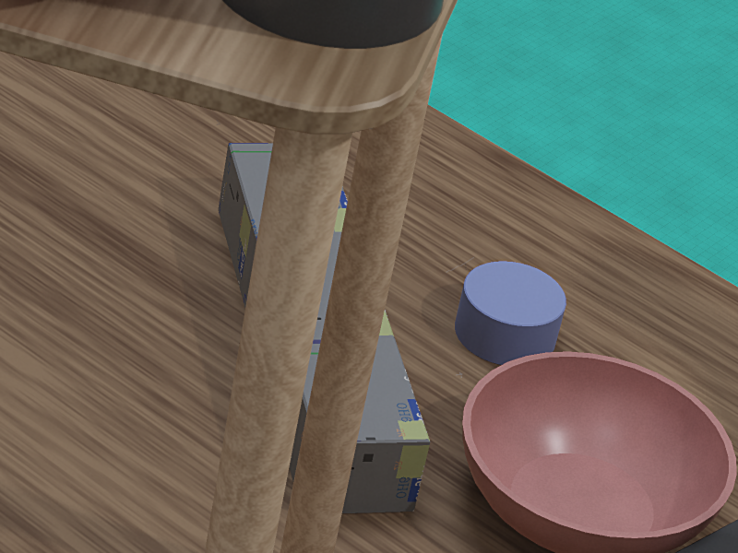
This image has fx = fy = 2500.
**Please report the distance between the lens and the cylinder at (509, 311).
a) 102.9 cm
b) 47.5 cm
c) 222.9 cm**
a

**depth check: the surface at (256, 108) beyond the surface at (536, 338)?
a) No
b) Yes**
a

**What depth does the camera see the bowl at (596, 453) at?
a) 208.4 cm
b) 99.3 cm**
b

**What's the distance to the surface at (404, 52) from the camera position?
a) 61.4 cm
b) 31.9 cm
c) 16.5 cm**
a

**Find the real distance, not the image one, between the surface at (687, 472) and the cylinder at (509, 311).
a) 15.1 cm
b) 10.5 cm
c) 21.6 cm**
b

**which one closer to camera, the surface at (312, 534) or the surface at (478, 305)?
a) the surface at (312, 534)
b) the surface at (478, 305)**
a

**Estimate depth: the surface at (687, 472).
a) 97.6 cm
b) 212.8 cm**
a

**what is distance of the surface at (656, 529) to the camera
a) 54.1 cm
b) 96.2 cm**
b

